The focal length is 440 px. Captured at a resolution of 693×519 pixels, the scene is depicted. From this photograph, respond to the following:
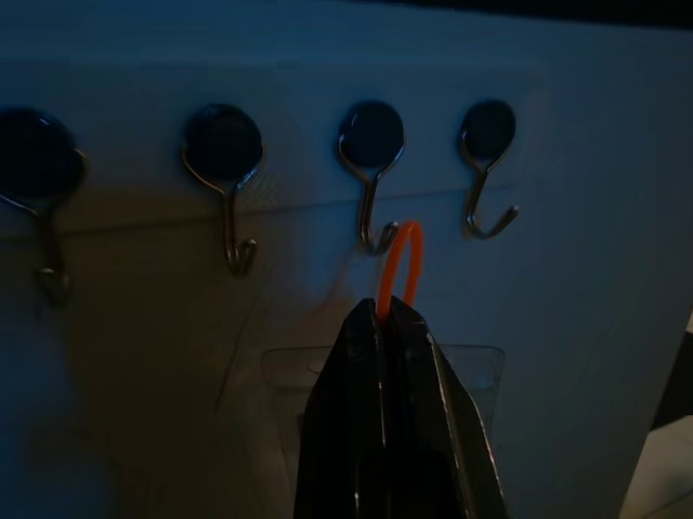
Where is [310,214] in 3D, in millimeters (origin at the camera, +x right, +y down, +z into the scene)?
(-10, -13, 123)

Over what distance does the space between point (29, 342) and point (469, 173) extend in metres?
0.133

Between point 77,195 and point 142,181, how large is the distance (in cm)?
1.4

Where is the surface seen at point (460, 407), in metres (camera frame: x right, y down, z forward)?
(0.020, 0.026, 0.076)

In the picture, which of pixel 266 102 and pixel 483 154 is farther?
pixel 483 154

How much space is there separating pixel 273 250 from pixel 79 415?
0.231 feet

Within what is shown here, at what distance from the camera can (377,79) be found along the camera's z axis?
4.64 inches

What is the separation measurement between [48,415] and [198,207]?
70 mm

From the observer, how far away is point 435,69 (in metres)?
0.124

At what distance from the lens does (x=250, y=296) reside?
127 millimetres

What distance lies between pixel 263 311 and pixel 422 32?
0.303 feet

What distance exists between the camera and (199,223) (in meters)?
0.112

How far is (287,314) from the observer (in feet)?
0.441

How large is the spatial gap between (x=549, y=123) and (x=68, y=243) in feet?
0.487

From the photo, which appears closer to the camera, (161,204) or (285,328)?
(161,204)

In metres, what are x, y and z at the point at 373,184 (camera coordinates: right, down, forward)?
(0.008, -0.022, 0.126)

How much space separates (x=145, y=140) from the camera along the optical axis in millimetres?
100

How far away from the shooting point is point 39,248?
9.9cm

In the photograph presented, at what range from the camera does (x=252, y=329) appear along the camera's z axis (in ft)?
0.432

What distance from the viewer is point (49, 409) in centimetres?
11.5
